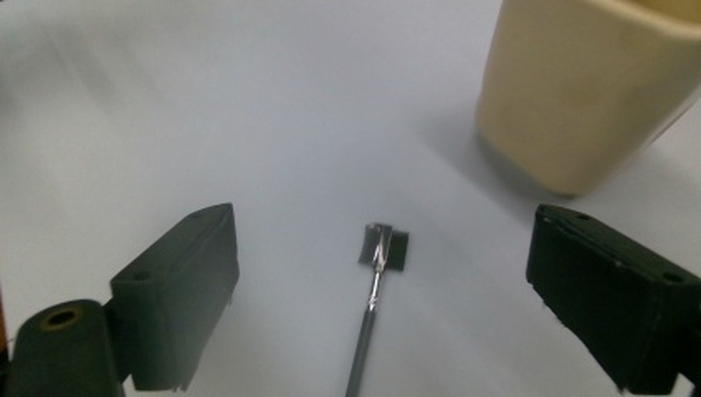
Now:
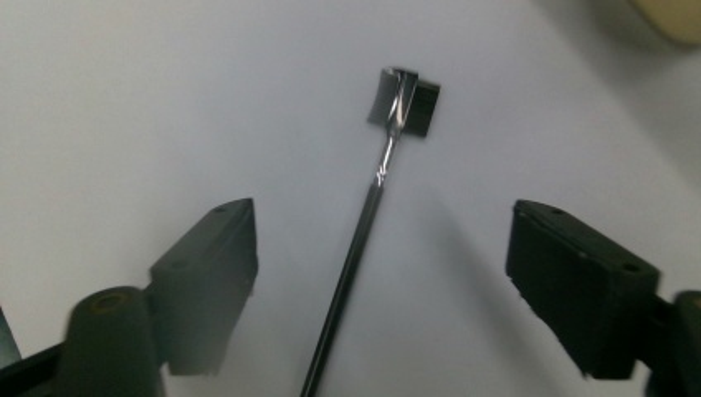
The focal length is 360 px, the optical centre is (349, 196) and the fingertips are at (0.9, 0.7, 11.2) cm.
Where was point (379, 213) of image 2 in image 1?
[375, 331]
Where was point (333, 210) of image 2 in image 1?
[335, 334]
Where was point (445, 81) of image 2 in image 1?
[412, 231]
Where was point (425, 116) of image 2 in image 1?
[401, 255]
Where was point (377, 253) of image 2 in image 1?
[378, 360]
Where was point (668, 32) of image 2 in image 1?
[551, 189]
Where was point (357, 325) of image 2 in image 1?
out of view
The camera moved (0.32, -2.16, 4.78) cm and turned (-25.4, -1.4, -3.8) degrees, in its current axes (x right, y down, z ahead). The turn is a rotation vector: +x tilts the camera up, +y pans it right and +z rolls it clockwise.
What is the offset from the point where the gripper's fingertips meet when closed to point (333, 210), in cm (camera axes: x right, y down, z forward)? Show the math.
Match in image 1: (335, 334)
Lens distortion: small
Corrected for the turn = (335, 334) rotated by (25.4, 1.4, 3.8) degrees = (341, 167)
Parallax in y = 167 - 210 = -43 px
Pixels from centre = 167 - 196 = -29 px
Depth = (focal length * move down - pixels from centre * move ahead) / parallax = (360 * (-2.16) - (-29) * 4.78) / (-43) = (-777.6 - (-138.62)) / (-43) = -638.98 / (-43) = 14.9 cm
Right of the camera = (x - centre x) * depth / focal length = (333 - 349) * 14.9 / 360 = -0.7 cm
Down from the camera = (y - centre y) * depth / focal length = (210 - 196) * 14.9 / 360 = 0.6 cm
From the fingertips = (right, down, depth) - fingertips = (-0.7, 0.6, 14.9) - (0.9, 0.7, 11.2) = (-1.6, -0.1, 3.7) cm
Between the fingers? no
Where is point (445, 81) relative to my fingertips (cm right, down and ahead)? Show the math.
Match in image 1: (412, 231)
Lens distortion: small
Corrected for the turn = (412, 231) rotated by (25.4, 1.4, 3.8) degrees = (428, 71)
Parallax in x = 428 - 445 = -17 px
Pixels from centre = 428 - 349 = 79 px
Depth = (focal length * move right - pixels from centre * move ahead) / parallax = (360 * 0.32 - 79 * 4.78) / (-17) = (115.2 - 377.62) / (-17) = -262.42 / (-17) = 15.4 cm
Right of the camera = (x - centre x) * depth / focal length = (445 - 349) * 15.4 / 360 = 4.1 cm
Down from the camera = (y - centre y) * depth / focal length = (81 - 196) * 15.4 / 360 = -4.9 cm
From the fingertips = (right, down, depth) - fingertips = (4.1, -4.9, 15.4) - (0.9, 0.7, 11.2) = (3.2, -5.6, 4.2) cm
Between the fingers? no
